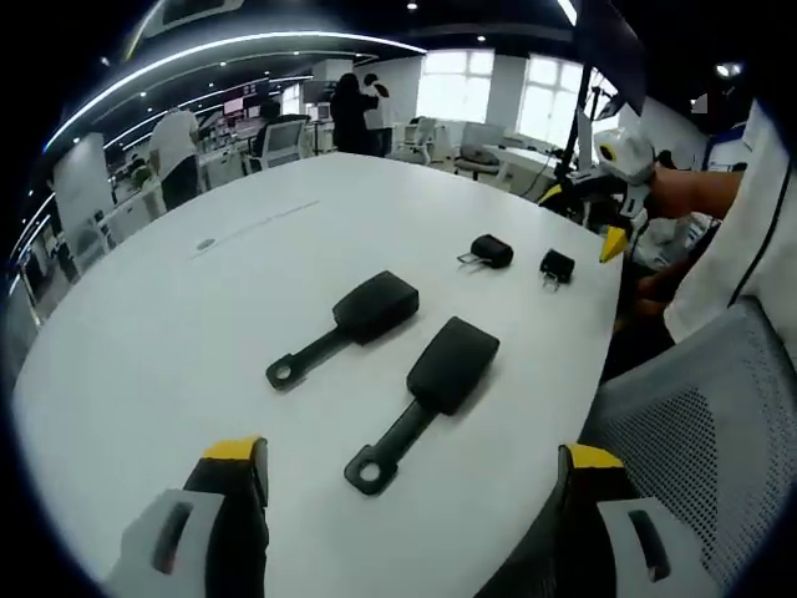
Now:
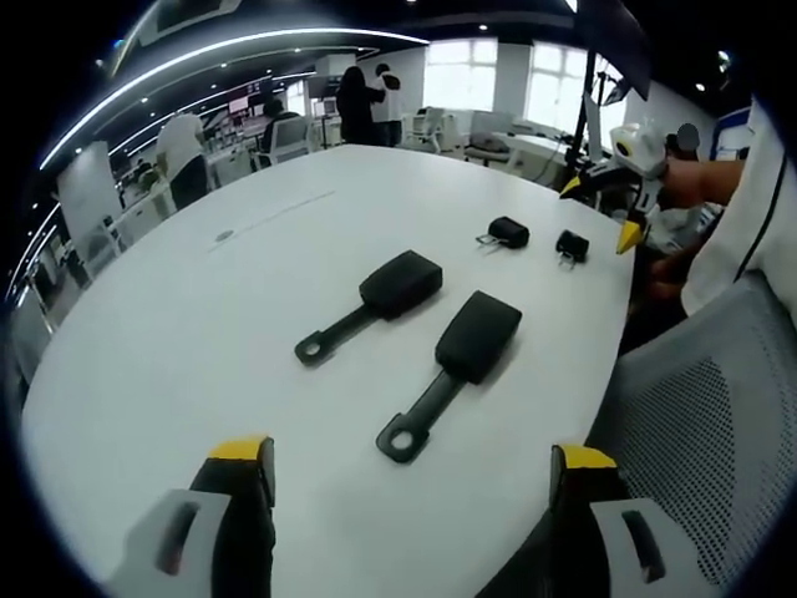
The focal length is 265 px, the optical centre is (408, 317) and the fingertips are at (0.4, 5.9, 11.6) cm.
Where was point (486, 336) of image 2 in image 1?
[461, 365]
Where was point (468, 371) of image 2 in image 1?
[441, 403]
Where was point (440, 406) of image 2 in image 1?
[410, 437]
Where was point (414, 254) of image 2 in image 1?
[390, 275]
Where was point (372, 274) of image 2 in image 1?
[346, 297]
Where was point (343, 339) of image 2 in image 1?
[314, 363]
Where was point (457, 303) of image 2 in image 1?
[432, 329]
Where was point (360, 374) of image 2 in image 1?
[330, 401]
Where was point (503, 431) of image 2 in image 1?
[477, 464]
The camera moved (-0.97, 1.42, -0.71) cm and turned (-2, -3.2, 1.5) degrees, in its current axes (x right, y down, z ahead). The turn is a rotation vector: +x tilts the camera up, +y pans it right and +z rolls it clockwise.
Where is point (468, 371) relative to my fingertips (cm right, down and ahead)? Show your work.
In image 1: (441, 403)
Lens distortion: small
Without the rotation = (441, 403) rotated by (2, 3.2, -1.5) degrees = (458, 393)
Disparity in y = 393 - 371 = 22 px
Pixels from centre = 393 - 317 = 76 px
Depth = (focal length · move down - pixels from centre · move ahead) / disparity = (265 · 1.42 - 76 · (-0.71)) / 22 = (376.3 - (-53.96)) / 22 = 430.26 / 22 = 19.6 cm
Right of the camera ≈ 4.6 cm
Down from the camera ≈ 4.2 cm
Offset = (right, down, depth) - fingertips = (4.6, 4.2, 19.6) - (0.4, 5.9, 11.6) = (4.2, -1.7, 8.0) cm
If I closed now, would that point be between the fingertips? no
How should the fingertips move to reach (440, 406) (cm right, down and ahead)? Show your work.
In image 1: (410, 437)
Lens distortion: too large to triangulate
Estimated depth ≈ 18.4 cm
Right of the camera ≈ 2.3 cm
Down from the camera ≈ 6.5 cm
Offset = (right, down, depth) - fingertips = (2.3, 6.5, 18.4) - (0.4, 5.9, 11.6) = (1.9, 0.6, 6.8) cm
If I closed now, would that point be between the fingertips? no
